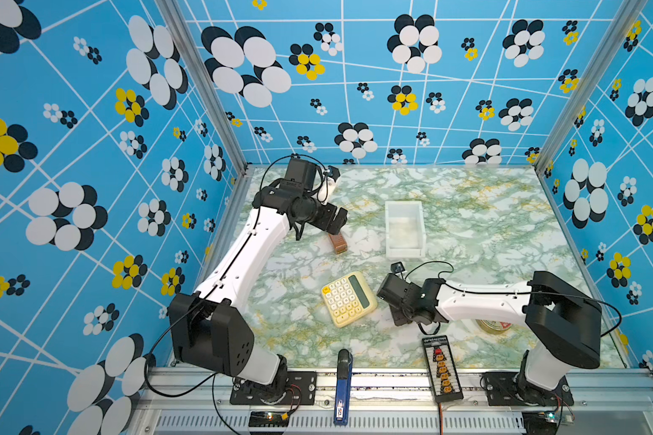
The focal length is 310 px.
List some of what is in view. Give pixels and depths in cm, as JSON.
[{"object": "yellow calculator", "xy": [347, 299], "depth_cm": 86.9}, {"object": "blue black utility knife", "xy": [344, 357], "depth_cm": 75.2}, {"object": "black remote with orange buttons", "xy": [443, 372], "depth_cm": 75.4}]
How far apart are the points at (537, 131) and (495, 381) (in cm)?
84.2
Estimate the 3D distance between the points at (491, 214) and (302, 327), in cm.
71.5
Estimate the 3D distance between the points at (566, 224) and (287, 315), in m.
0.979
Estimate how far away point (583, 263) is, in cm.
101.0
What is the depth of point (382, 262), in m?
0.970
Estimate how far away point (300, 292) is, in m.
0.911
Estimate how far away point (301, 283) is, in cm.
92.6
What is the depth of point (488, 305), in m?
0.520
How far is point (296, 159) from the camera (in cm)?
63.5
